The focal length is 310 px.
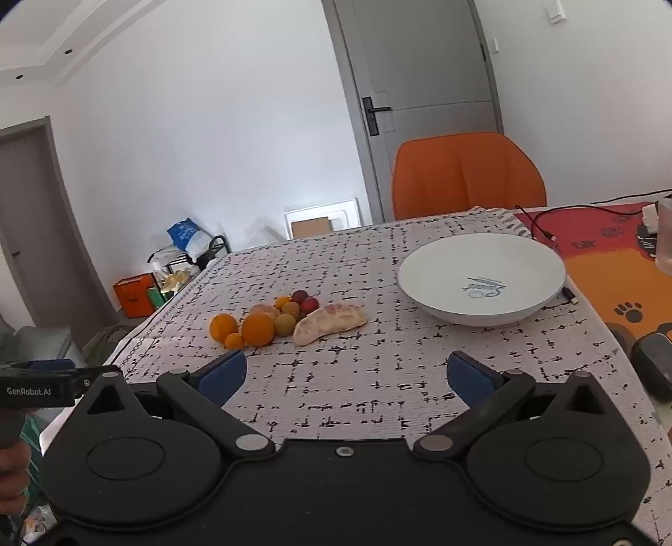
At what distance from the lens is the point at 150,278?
6.811ft

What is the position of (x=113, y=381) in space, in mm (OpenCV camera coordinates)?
(-68, 30, 69)

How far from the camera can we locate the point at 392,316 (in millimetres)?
357

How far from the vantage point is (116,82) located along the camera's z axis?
1518 mm

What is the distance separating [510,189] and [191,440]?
95.4 cm

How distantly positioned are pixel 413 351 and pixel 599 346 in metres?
0.189

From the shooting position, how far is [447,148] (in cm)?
84.4

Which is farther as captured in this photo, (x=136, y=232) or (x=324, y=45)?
(x=136, y=232)

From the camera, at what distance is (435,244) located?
422 millimetres

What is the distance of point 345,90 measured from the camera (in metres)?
1.535

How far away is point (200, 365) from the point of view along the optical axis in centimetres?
34.7

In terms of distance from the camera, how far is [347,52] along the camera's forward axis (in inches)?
56.20

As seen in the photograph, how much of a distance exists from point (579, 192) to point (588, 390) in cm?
124.9

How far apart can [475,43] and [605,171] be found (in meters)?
1.156

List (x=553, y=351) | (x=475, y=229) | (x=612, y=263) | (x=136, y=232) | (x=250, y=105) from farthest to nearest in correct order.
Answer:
(x=136, y=232)
(x=250, y=105)
(x=475, y=229)
(x=612, y=263)
(x=553, y=351)

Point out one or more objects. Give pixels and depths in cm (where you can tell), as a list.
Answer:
- orange paw-print mat (622, 273)
- fruits (286, 321): 36.7 cm
- bowl (481, 279): 37.4 cm

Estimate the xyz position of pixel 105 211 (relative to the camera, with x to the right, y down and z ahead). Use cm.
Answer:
(-200.1, -55.1, 200.3)
